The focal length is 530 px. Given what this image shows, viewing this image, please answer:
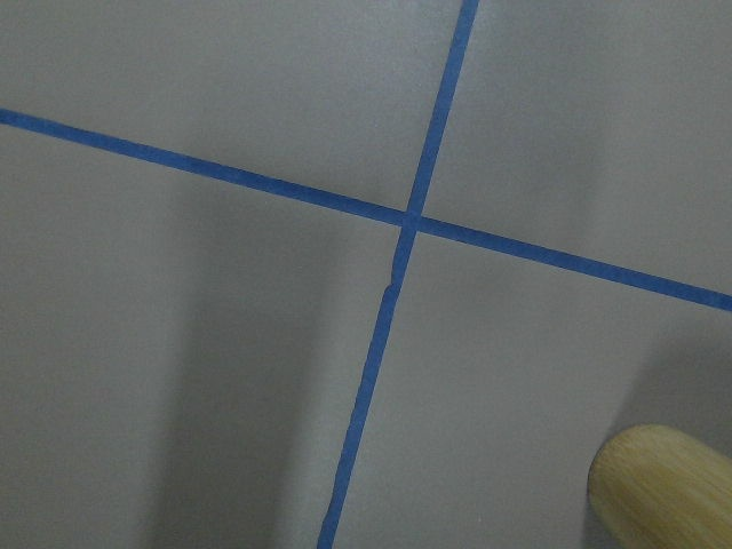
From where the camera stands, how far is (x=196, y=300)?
35.1 centimetres

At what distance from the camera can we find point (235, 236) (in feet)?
1.14

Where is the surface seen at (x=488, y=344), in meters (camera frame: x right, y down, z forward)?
(0.079, 0.047, 0.345)

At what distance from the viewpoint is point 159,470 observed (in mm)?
356

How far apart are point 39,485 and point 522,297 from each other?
1.148 ft

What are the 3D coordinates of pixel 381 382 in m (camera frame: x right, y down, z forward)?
(0.009, 0.072, 0.348)

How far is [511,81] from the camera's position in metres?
0.34

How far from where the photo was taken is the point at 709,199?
0.34m

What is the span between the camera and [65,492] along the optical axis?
0.36 m

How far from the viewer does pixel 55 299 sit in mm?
355

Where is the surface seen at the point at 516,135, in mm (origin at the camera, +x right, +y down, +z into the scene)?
(95, -88, 339)

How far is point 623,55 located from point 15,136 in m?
0.40

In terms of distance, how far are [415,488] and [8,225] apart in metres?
0.32

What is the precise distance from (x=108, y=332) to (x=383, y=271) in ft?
0.62

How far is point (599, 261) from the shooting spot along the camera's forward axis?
0.34 meters

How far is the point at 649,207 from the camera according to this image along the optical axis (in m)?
0.34

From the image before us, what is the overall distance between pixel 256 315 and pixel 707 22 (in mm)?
344

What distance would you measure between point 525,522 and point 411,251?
19.4cm
